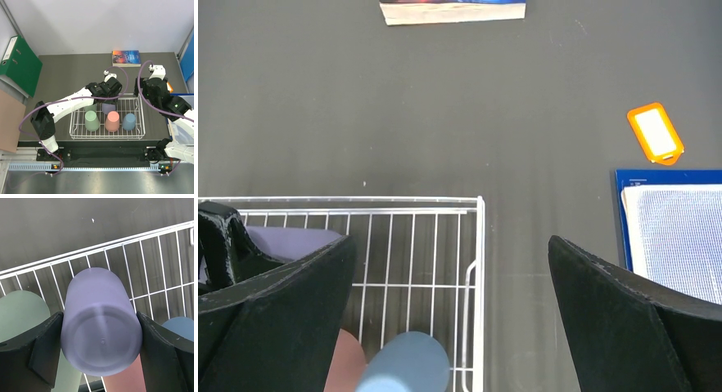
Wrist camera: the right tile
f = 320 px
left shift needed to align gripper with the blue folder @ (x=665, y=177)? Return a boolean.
false
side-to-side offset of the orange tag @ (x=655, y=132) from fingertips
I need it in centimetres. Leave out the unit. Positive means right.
26.3
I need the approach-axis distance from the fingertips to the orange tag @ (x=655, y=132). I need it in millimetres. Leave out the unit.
257
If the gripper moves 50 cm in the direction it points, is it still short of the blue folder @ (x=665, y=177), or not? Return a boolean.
false
